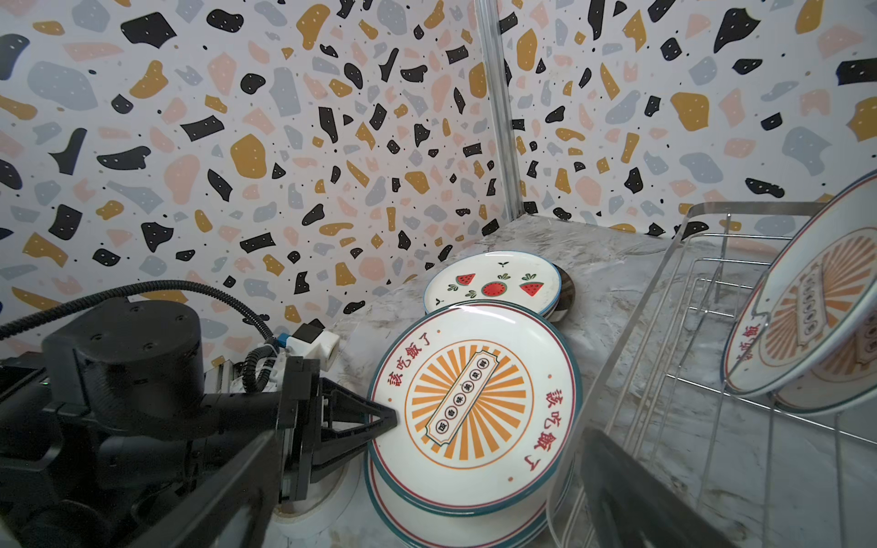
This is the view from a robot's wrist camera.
[request] Suppose the left side of the image were blacked out. Would the part of the racked plate at 796,290 be hidden?
A. yes B. no
[reply] B
[request] If the camera were level and pointing due north, would the racked plate at 796,290 be toward the east or west?
A. east B. west
[reply] A
